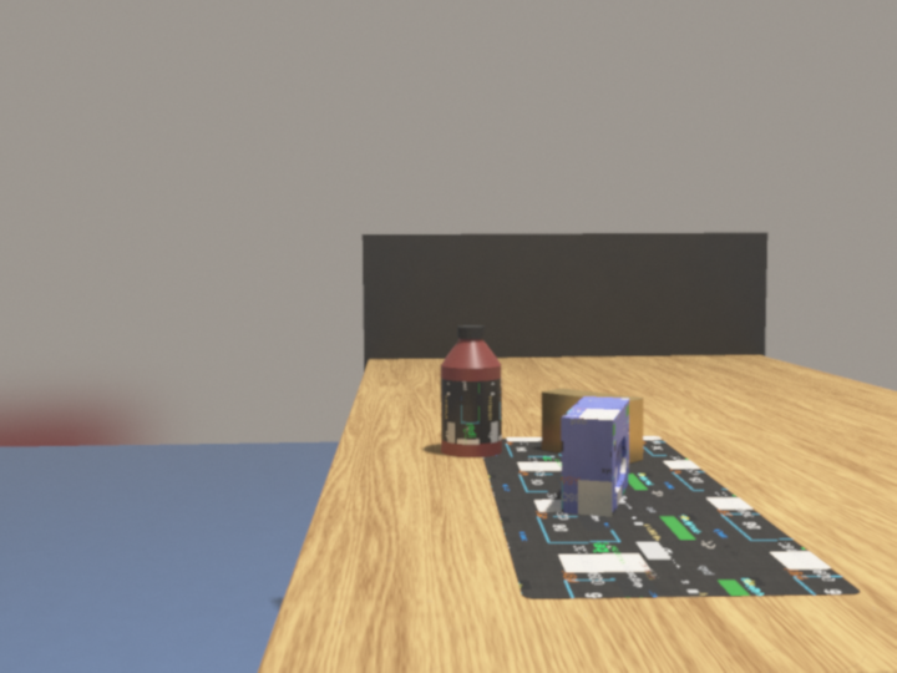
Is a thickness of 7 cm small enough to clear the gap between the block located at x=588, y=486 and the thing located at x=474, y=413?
Yes.

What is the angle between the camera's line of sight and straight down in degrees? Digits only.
85

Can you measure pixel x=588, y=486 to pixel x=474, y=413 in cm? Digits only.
25

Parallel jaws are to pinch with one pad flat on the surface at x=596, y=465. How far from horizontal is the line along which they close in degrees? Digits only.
0

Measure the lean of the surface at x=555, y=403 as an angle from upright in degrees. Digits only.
0

